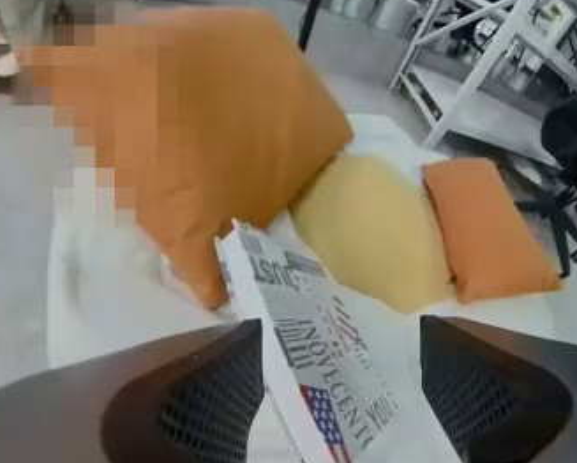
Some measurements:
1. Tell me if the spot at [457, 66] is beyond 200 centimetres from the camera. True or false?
False
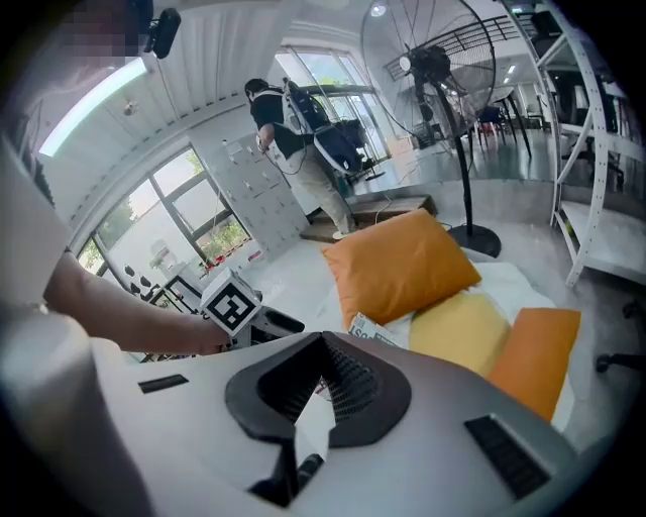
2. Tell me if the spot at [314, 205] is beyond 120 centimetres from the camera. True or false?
True
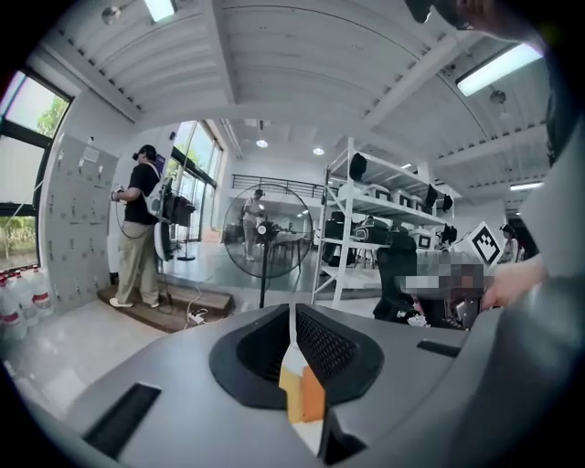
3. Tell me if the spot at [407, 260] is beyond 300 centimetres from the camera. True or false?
False
